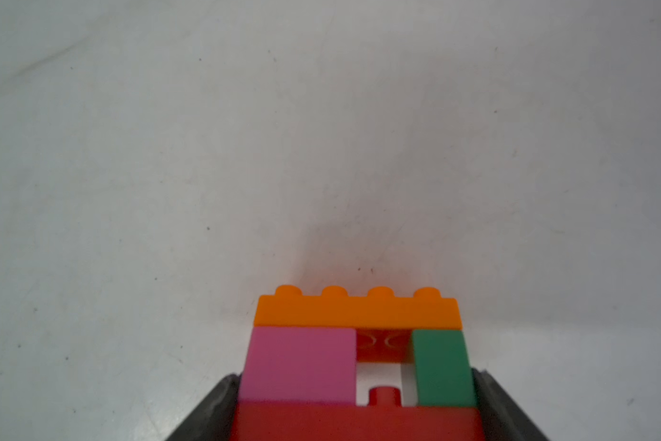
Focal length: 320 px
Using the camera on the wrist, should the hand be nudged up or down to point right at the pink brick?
Up.
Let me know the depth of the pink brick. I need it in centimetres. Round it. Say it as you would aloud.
Eight centimetres.
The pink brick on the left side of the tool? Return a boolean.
True
